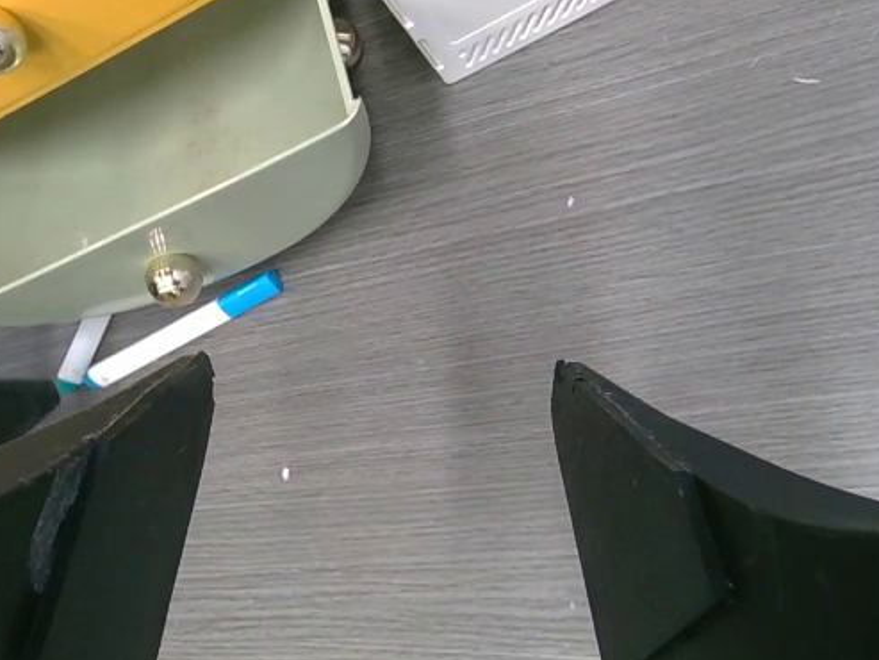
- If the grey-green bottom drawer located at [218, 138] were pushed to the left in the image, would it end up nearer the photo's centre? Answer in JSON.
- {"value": "no"}
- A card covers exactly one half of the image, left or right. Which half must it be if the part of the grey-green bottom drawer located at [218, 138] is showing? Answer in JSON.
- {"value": "right"}
